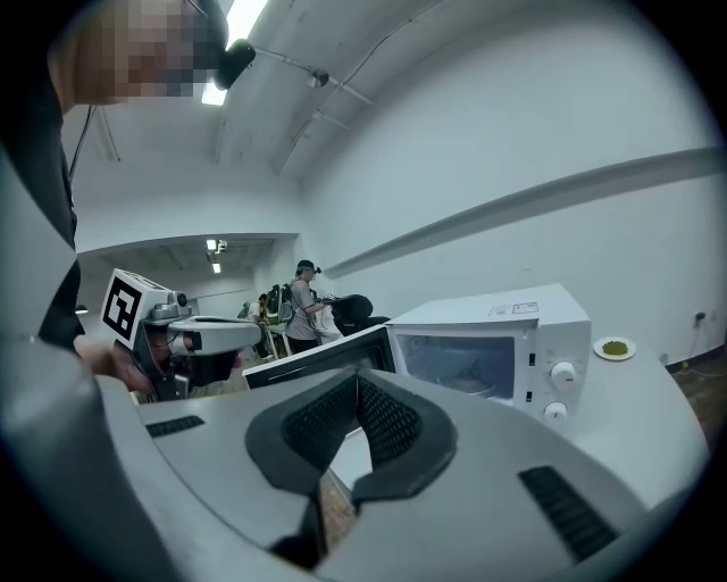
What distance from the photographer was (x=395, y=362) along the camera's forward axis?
0.46 metres

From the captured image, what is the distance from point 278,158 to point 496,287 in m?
3.36

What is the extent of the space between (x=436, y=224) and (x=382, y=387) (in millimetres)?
1508

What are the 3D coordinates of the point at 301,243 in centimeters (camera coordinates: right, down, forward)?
(-92.7, -67.4, 260.9)

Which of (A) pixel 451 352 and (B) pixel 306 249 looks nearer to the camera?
(A) pixel 451 352

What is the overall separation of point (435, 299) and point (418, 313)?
1128mm

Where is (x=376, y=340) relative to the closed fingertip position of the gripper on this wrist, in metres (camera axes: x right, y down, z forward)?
(0.051, 0.089, 0.327)

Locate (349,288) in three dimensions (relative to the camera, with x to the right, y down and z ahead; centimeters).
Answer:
(-14.7, 2.8, 236.5)

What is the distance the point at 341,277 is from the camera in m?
2.45

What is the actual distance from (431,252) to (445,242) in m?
0.16

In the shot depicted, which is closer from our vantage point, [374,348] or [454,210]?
[374,348]

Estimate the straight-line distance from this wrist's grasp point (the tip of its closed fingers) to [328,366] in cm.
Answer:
29.9

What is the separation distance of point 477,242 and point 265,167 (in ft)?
10.44

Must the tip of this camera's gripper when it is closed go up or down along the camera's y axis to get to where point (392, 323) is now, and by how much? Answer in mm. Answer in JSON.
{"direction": "down", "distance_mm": 48}

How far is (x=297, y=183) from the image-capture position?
2682mm

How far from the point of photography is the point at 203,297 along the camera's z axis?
3.88 metres

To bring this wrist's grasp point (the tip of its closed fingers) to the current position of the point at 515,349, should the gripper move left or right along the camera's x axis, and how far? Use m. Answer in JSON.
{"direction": "right", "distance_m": 0.284}

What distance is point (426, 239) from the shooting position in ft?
4.79

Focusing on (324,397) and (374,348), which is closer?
(324,397)

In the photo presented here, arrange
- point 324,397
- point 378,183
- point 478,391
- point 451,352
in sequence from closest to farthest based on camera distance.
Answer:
point 324,397, point 478,391, point 451,352, point 378,183

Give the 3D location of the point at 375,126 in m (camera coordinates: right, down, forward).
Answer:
(0.169, -1.726, 1.454)

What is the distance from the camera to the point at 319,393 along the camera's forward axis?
0.07m

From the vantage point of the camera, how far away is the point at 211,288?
4042 mm

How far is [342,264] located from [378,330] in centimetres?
191.9

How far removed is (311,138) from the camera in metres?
1.89

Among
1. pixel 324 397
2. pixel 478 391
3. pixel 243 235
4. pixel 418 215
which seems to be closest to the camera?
pixel 324 397

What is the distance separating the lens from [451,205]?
1.15m
